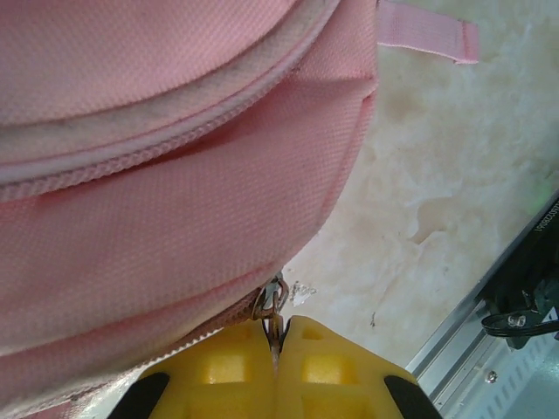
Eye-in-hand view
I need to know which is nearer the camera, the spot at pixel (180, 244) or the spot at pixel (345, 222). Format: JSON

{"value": "spot at pixel (180, 244)"}

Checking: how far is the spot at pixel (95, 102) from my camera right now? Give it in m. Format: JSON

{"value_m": 0.074}

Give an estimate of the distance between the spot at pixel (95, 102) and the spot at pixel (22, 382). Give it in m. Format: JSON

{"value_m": 0.060}

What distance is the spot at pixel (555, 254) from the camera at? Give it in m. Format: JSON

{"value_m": 0.278}

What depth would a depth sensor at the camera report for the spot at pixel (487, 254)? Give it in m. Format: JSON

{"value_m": 0.265}

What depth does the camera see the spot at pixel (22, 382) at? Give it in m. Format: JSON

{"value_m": 0.069}

